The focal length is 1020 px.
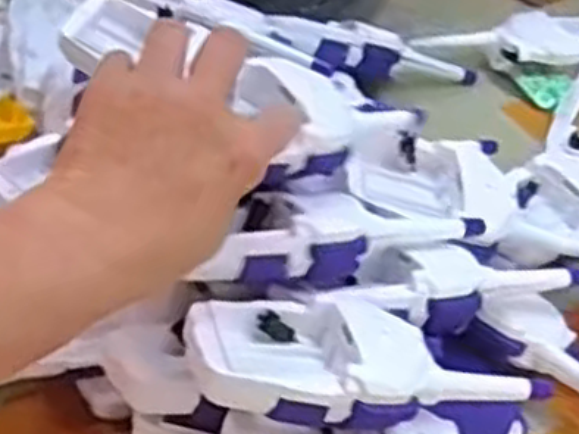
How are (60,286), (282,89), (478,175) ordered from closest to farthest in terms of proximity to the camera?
(60,286), (282,89), (478,175)

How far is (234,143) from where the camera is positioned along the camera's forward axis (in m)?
0.41

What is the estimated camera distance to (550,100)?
0.76 metres

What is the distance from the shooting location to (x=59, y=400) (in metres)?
0.55

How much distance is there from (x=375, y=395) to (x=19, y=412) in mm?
217

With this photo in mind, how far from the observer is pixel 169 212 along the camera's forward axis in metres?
0.40

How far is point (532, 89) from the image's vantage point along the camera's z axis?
768mm

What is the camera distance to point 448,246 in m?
0.53

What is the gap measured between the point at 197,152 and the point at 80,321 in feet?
0.27

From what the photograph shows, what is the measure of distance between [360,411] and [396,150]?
189mm

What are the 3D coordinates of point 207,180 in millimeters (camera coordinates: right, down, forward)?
(-32, -14, 403)

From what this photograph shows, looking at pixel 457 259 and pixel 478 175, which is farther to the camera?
pixel 478 175

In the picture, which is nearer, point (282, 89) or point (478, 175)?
point (282, 89)

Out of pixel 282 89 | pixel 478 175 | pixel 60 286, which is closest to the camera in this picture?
pixel 60 286

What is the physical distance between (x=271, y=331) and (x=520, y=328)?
0.515 feet

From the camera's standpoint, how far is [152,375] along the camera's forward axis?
0.46 m

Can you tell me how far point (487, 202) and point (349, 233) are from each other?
113mm

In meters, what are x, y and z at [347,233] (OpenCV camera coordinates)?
(0.027, 0.008, 0.484)

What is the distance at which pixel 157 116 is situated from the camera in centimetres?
41.3

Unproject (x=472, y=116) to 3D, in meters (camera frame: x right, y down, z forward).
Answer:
(0.135, -0.074, 0.761)

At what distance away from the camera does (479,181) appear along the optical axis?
0.57 meters

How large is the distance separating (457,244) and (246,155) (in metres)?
0.16
